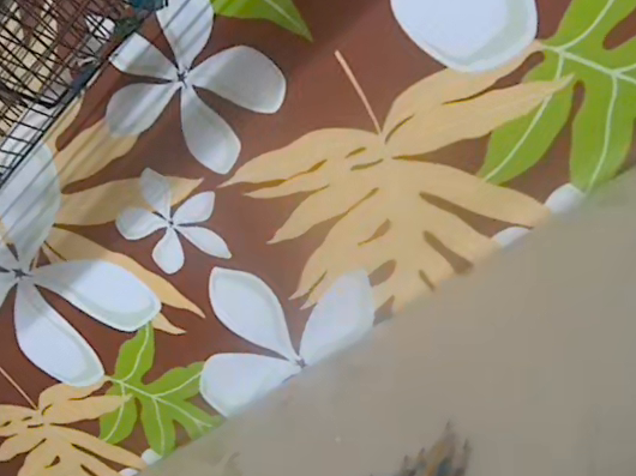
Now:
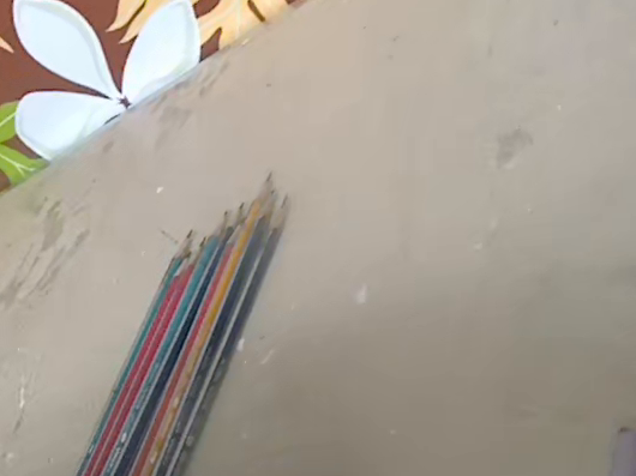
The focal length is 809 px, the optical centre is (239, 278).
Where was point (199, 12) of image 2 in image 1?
[374, 281]
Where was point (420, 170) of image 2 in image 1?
[603, 414]
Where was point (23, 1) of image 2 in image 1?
[218, 274]
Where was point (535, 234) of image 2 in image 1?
out of view
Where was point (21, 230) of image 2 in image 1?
out of view
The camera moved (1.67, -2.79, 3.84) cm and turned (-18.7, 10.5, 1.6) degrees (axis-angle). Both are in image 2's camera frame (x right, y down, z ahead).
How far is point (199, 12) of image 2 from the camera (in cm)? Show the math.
Match in image 1: (374, 281)
Lens distortion: small, but non-square pixels can throw off triangulation
Estimated depth ~ 58.6 cm
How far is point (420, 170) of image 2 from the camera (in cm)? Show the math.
Match in image 1: (603, 414)
Lens distortion: small, but non-square pixels can throw off triangulation
Estimated depth ~ 36.8 cm
